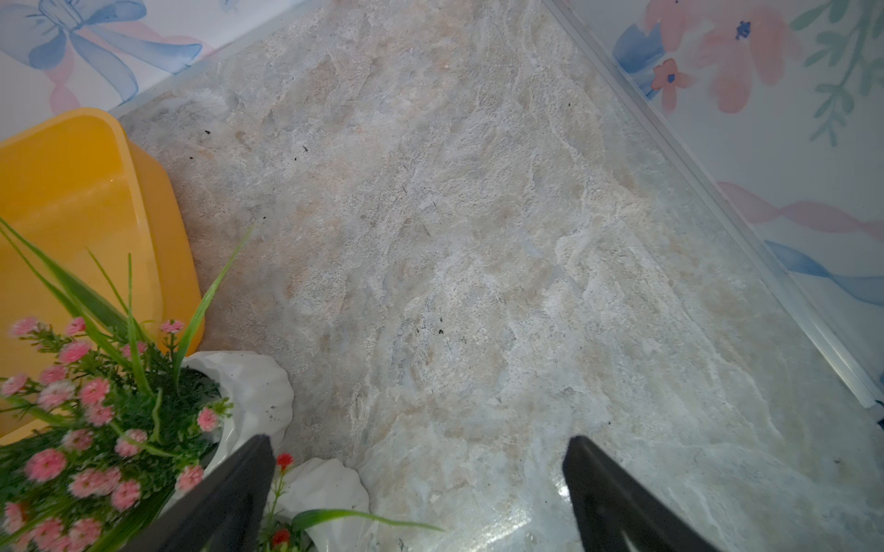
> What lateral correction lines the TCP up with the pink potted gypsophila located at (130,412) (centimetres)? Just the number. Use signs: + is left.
+16
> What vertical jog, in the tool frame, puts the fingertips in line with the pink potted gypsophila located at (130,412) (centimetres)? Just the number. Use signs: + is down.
+5
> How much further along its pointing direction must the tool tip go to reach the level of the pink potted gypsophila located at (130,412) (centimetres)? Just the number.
5
